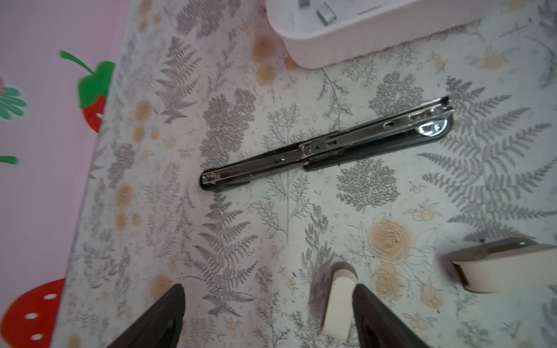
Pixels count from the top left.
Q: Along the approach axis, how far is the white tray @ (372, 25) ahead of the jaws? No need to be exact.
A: 7 inches
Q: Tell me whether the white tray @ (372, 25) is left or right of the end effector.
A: right
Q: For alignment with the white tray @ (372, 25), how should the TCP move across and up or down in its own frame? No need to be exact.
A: right by 4 inches; up by 5 inches
